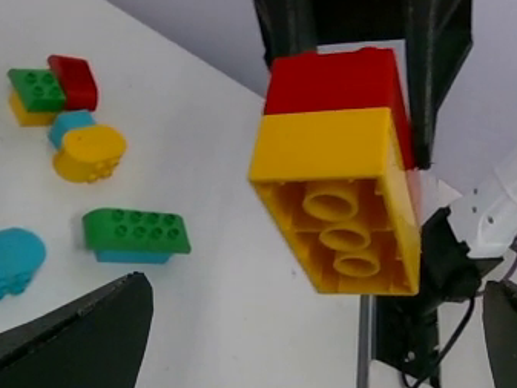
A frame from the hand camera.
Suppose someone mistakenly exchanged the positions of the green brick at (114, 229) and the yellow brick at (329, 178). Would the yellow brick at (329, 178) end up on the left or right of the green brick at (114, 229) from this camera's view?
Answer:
Left
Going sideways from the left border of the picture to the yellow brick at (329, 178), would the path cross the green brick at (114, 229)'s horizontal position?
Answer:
Yes
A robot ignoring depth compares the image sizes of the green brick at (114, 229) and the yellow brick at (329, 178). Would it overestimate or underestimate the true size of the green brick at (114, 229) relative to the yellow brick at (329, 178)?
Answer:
Underestimate
